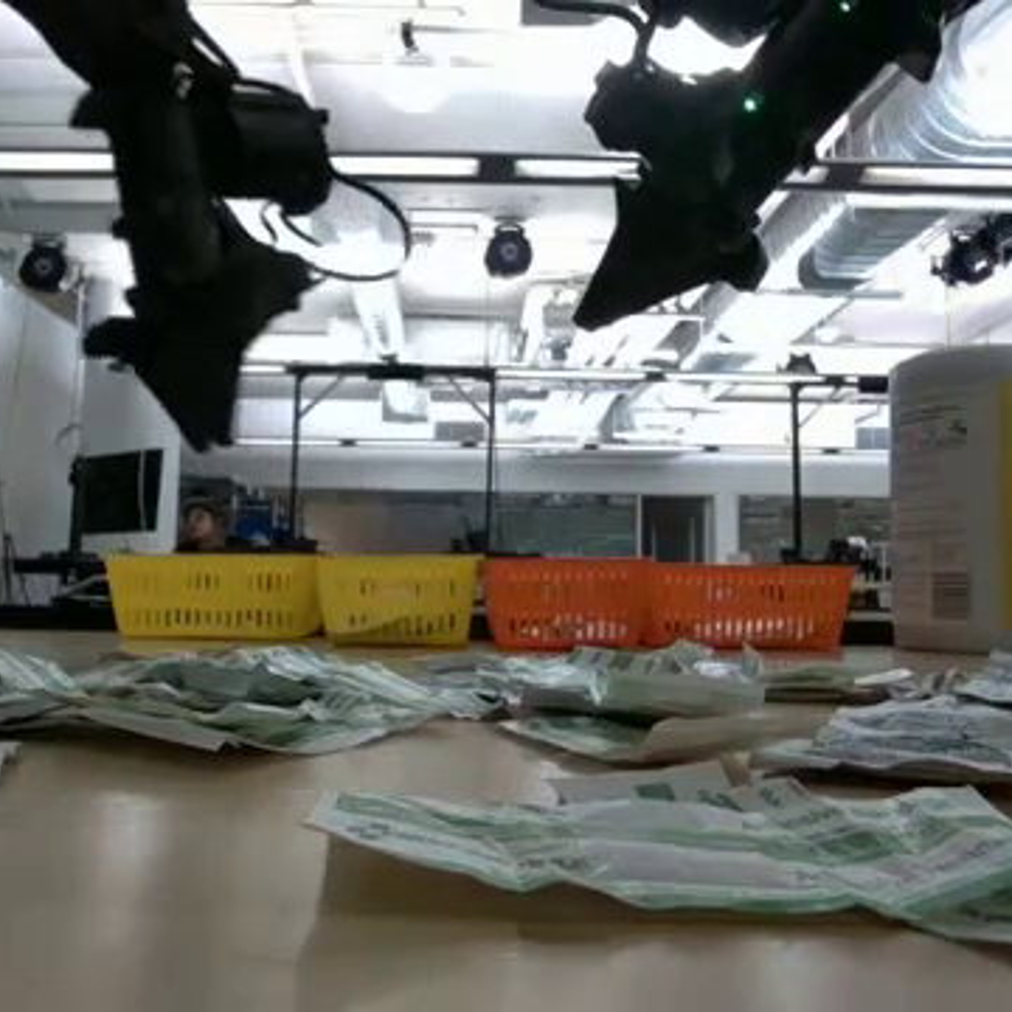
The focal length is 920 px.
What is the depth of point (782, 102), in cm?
44.6
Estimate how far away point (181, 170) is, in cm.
54.0
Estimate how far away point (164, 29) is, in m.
0.531
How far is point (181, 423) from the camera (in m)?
0.566
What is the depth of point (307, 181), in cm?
59.6
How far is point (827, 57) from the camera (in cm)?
44.0
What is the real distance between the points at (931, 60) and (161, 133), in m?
0.411
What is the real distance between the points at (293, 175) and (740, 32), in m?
0.277
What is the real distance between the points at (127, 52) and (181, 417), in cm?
21.2
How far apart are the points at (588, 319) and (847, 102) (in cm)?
16.3
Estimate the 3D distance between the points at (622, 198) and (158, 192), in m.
0.267
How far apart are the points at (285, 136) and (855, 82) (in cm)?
32.9
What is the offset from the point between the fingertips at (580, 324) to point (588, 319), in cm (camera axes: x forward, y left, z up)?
-0.9, -0.3, 0.1
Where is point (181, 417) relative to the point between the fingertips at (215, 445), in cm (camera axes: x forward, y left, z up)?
-0.1, 2.1, 1.7
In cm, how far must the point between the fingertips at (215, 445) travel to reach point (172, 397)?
3.9
